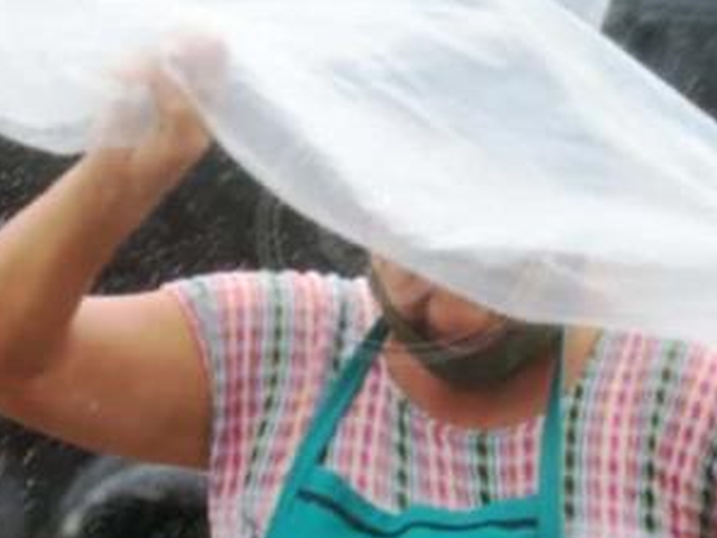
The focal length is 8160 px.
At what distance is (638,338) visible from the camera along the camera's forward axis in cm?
625

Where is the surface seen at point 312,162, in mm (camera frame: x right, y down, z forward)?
(-33, -77, 5918)

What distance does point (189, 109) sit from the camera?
598 centimetres

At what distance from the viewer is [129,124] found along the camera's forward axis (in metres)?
6.02

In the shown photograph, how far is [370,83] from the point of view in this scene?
598 centimetres

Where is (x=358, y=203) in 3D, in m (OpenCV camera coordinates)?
(0.00, -0.05, 5.92)

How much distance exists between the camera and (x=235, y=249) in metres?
10.6

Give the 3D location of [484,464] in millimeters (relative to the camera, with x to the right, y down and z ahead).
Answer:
(94, 147, 6137)

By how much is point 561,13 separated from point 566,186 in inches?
6.2

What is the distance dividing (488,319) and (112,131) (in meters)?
0.33

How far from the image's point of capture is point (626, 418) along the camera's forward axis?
615cm

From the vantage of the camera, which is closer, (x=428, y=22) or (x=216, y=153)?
(x=428, y=22)

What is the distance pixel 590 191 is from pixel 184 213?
462 centimetres

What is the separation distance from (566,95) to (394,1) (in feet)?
0.56

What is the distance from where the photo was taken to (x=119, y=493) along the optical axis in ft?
34.8

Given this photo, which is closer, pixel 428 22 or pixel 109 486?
pixel 428 22

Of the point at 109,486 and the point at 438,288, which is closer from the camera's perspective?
the point at 438,288

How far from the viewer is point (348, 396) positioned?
6.28m

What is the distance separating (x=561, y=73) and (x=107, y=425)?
67 cm

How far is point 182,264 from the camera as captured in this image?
10634 mm

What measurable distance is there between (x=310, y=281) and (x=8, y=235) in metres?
0.29
